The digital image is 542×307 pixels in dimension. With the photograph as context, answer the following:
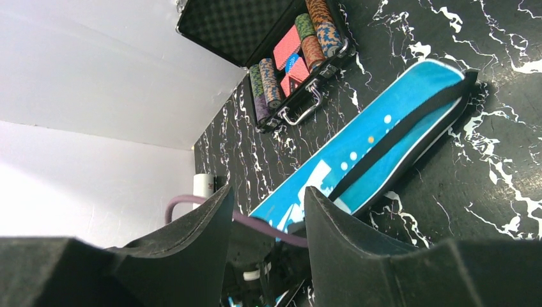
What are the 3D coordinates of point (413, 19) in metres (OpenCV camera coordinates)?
(0.220, -0.213, 0.425)

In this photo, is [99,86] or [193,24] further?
[99,86]

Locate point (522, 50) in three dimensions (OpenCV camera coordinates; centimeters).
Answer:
(28.4, -11.9, 30.9)

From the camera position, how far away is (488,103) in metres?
0.328

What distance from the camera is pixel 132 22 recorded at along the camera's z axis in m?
0.678

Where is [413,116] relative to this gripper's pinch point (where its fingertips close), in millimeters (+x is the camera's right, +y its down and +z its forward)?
(184, -71, 203)

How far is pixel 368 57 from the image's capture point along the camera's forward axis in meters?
0.485

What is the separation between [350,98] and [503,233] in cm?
30.1

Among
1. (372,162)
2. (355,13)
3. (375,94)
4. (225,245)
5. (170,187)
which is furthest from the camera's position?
(170,187)

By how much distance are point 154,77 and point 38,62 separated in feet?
0.939

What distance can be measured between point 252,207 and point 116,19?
22.48 inches

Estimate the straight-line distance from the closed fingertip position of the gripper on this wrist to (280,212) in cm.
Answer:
41.4

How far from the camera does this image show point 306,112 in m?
0.576

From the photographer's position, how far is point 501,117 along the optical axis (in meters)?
0.316

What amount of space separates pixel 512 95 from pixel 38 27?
92.5 centimetres

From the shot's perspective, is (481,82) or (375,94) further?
(375,94)

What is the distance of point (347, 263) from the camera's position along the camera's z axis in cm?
6.5

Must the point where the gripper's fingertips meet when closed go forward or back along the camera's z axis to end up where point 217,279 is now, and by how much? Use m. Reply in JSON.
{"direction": "back", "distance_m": 0.046}

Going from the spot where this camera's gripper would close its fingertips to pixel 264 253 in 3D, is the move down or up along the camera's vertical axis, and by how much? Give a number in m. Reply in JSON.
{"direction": "down", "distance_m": 0.075}

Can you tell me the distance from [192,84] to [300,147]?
1.522 feet

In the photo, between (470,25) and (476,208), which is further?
(470,25)

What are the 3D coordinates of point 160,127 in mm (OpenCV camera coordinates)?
(-407, -106, 1014)

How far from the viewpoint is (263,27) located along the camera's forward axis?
0.685 meters

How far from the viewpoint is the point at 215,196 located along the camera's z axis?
0.126m

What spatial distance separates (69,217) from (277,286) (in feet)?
2.574

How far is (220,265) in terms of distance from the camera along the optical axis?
0.354 ft

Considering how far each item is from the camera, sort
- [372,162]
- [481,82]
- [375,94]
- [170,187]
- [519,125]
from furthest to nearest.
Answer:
1. [170,187]
2. [375,94]
3. [372,162]
4. [481,82]
5. [519,125]
